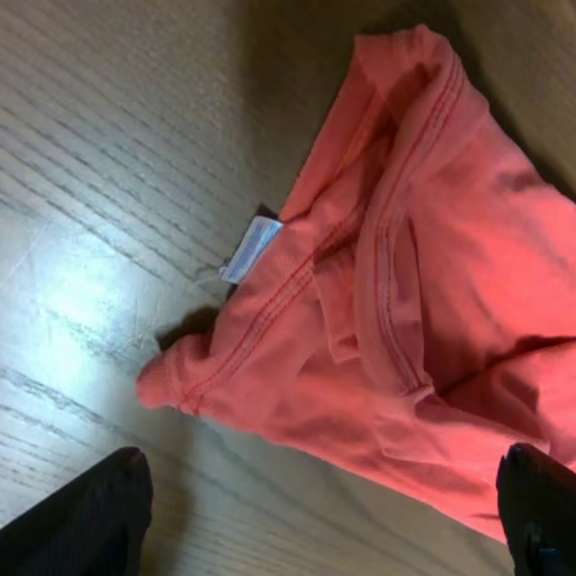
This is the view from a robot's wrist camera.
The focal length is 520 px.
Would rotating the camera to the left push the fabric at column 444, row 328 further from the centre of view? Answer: yes
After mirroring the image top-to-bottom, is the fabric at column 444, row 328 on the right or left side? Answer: right
